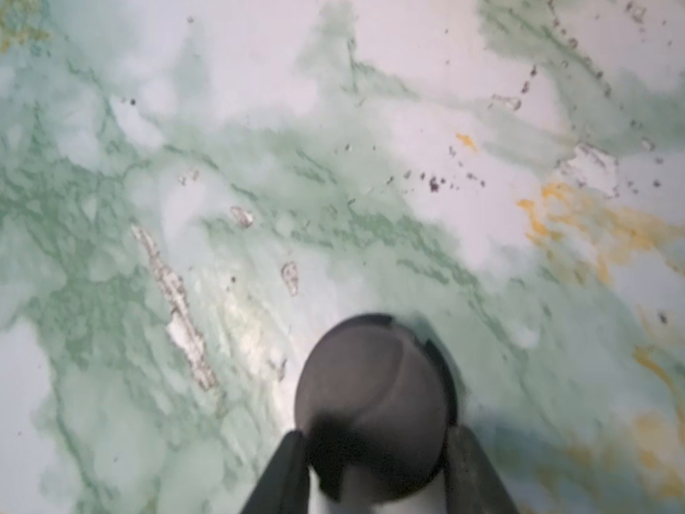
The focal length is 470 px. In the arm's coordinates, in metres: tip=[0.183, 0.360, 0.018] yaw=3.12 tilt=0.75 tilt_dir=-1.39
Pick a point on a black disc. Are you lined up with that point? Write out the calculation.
Black disc: at (372, 392)
Spot straight below the gripper: (366, 457)
Offset right in the image ≈ 0.002 m
Offset up in the image ≈ 0.012 m
Image right, in the arm's axes = (cos(yaw), sin(yaw)) = (cos(3.12), sin(3.12)) = (-1.000, 0.022)
Image up, in the arm's axes = (-sin(yaw), cos(yaw)) = (-0.022, -1.000)
Move = offset right × image right + offset up × image up = 0.002 × (-1.000, 0.022) + 0.012 × (-0.022, -1.000) = (-0.002, -0.012) m
New position = tip + move = (0.183, 0.360) + (-0.002, -0.012) = (0.181, 0.348) m
Distance to move = √((-0.002)² + (-0.012)²) = 0.012 m
Lined up (within 0.02 m)? 0.012 < 0.02, so yes
